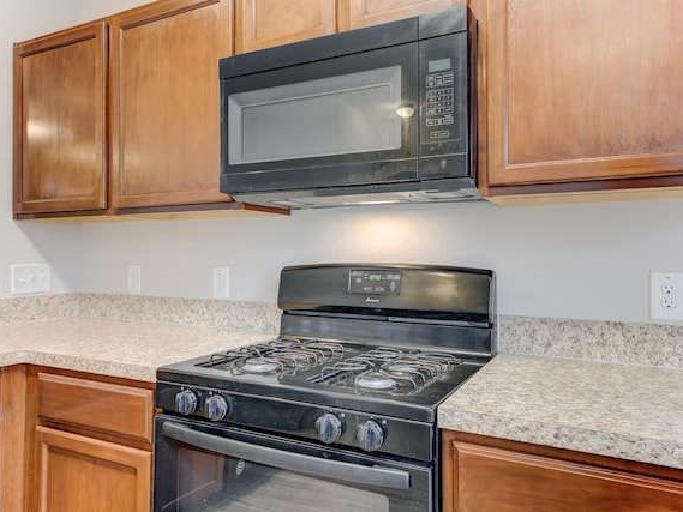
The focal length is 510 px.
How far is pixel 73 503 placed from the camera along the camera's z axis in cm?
146

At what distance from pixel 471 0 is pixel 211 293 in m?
1.37

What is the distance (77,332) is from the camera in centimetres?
187

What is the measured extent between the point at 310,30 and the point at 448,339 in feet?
3.22

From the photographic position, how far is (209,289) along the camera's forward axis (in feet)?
6.63

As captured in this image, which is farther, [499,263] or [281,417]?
[499,263]

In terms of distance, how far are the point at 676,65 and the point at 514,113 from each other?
0.33 metres

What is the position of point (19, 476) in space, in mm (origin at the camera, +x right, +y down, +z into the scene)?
(-980, 673, 1549)

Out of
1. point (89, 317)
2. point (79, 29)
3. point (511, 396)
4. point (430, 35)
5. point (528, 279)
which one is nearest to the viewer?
point (511, 396)

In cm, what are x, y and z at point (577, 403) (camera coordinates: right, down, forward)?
(47, 29, 100)

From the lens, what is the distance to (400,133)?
1.28m

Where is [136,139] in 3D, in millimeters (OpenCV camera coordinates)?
(-717, -406, 1775)

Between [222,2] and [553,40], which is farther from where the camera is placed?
[222,2]

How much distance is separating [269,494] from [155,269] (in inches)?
50.2

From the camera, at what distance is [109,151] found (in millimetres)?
1844

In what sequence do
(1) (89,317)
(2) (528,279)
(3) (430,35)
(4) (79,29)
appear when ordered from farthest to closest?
(1) (89,317) > (4) (79,29) > (2) (528,279) > (3) (430,35)

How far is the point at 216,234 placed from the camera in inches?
79.0

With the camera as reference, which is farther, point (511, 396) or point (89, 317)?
point (89, 317)

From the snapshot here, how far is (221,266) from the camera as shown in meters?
2.00

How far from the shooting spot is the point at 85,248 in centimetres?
234

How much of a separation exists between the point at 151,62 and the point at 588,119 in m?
1.39

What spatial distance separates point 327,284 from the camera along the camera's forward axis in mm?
1674

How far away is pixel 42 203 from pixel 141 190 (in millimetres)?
519
